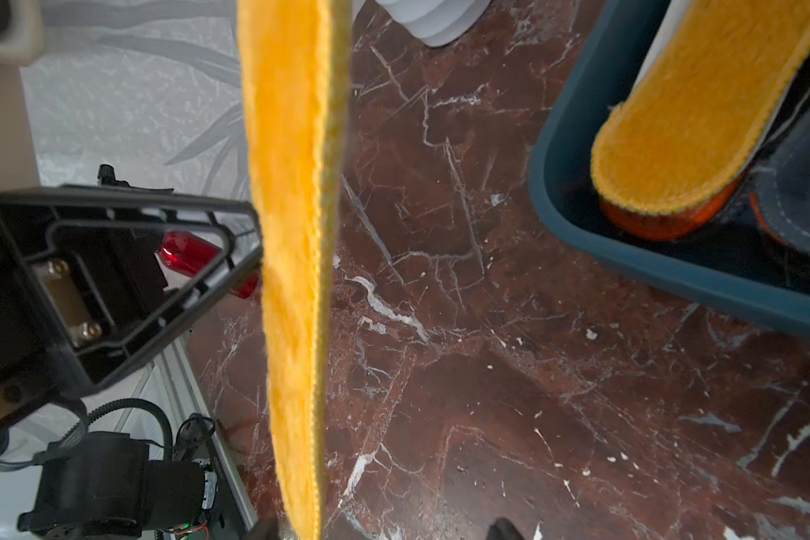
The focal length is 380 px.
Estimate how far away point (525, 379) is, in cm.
24.4
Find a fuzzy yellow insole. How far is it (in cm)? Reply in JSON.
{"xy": [676, 142], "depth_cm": 16.9}
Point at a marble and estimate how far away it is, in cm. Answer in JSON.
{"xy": [706, 459], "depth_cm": 18.0}
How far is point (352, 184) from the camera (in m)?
0.425
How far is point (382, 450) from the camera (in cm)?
29.9
